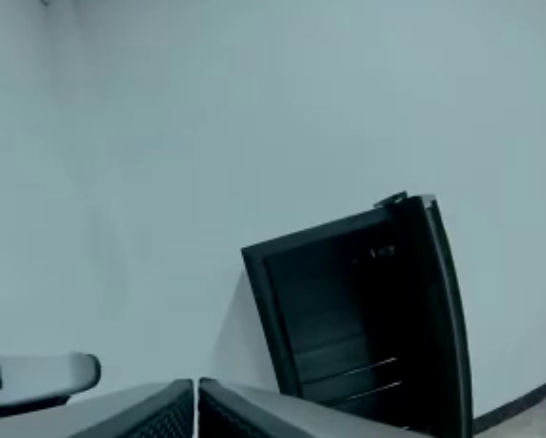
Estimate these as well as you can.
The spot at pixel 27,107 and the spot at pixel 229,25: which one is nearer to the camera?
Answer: The spot at pixel 27,107.
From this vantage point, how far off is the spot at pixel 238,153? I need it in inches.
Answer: Approximately 41.9 in.
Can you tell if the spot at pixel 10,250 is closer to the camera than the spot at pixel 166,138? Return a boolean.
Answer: True
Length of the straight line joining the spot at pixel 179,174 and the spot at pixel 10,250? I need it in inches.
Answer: Approximately 25.9 in.
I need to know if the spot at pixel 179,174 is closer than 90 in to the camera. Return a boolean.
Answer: True
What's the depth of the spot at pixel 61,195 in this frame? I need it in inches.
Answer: Approximately 35.6 in.
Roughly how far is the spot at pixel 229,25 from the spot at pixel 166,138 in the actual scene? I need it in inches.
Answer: Approximately 22.3 in.
